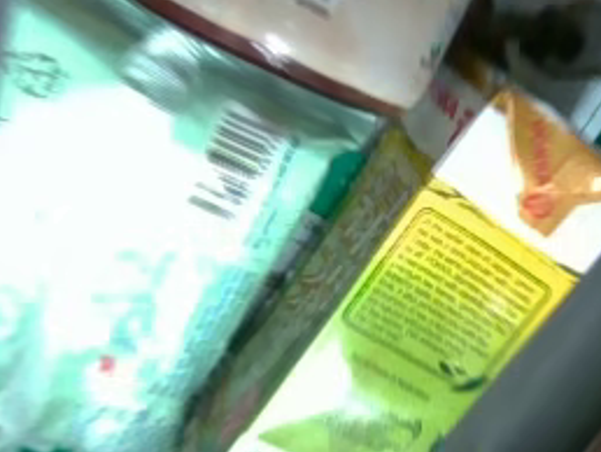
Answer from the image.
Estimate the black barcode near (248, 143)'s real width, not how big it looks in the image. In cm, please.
1.4 centimeters.

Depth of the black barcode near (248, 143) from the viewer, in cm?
17.0 centimeters.

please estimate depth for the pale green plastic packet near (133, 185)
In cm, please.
16.9 centimeters.

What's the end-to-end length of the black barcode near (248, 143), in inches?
1.0 inches.

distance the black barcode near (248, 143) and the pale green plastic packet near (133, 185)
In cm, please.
2.7 centimeters.

